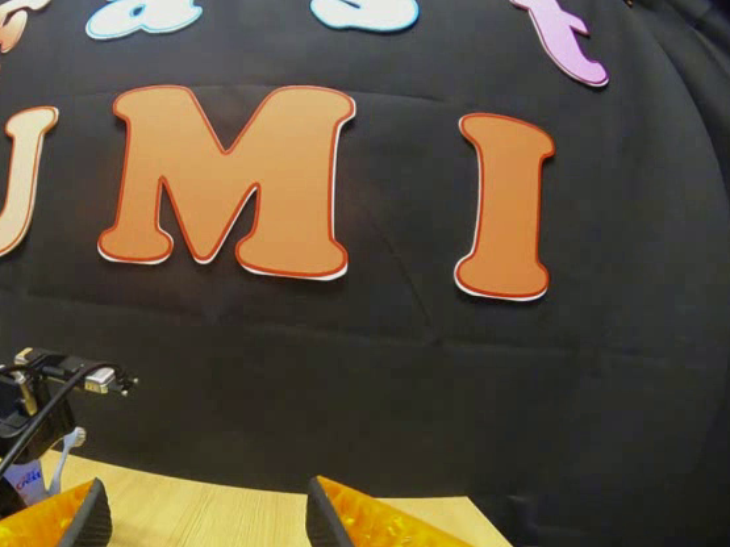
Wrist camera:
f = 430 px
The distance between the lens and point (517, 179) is 57 centimetres.
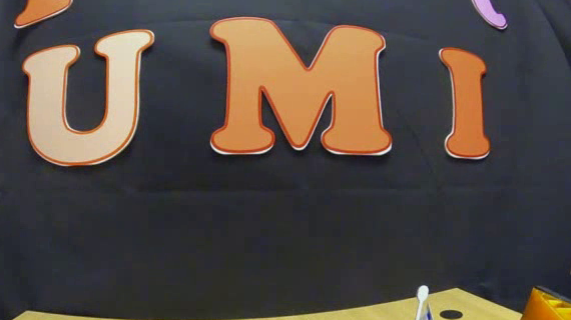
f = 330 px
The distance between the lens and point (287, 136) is 45 centimetres.
